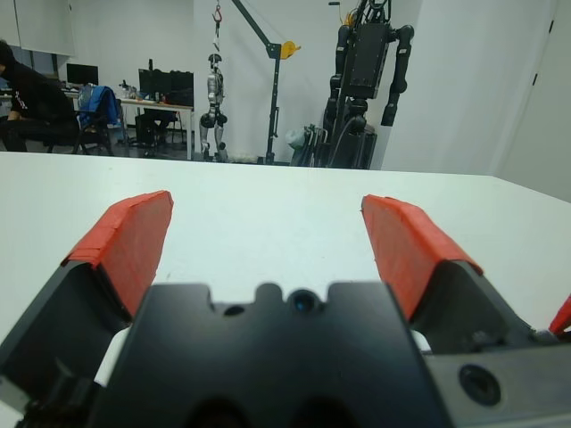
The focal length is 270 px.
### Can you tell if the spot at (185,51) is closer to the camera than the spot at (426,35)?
no

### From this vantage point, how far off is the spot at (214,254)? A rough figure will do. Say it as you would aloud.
twenty-nine centimetres

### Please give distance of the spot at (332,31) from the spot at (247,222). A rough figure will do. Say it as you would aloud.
two hundred ninety-eight centimetres

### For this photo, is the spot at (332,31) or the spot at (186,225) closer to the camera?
the spot at (186,225)

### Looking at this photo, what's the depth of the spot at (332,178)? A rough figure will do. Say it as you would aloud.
sixty-seven centimetres

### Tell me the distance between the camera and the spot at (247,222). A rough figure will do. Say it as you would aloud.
thirty-seven centimetres

